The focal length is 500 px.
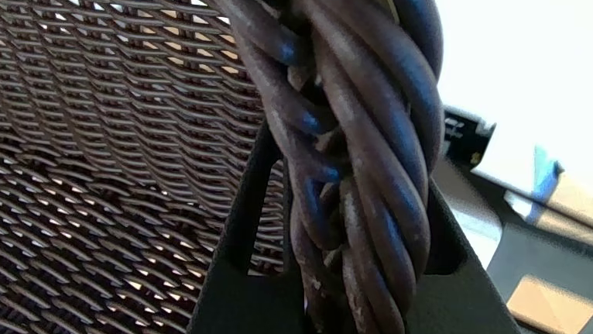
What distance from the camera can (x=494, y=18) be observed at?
1.092ft

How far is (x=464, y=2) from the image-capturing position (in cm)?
33.5

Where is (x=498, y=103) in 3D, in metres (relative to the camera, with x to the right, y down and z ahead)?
(0.144, -0.046, 0.361)

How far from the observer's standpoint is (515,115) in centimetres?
36.0

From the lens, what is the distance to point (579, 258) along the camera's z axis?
35.2 centimetres

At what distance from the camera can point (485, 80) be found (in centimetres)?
35.7

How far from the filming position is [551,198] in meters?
0.377

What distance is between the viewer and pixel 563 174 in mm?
367

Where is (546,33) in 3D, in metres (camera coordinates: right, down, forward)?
(0.162, -0.087, 0.325)

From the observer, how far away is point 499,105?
362mm

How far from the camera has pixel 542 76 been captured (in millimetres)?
340
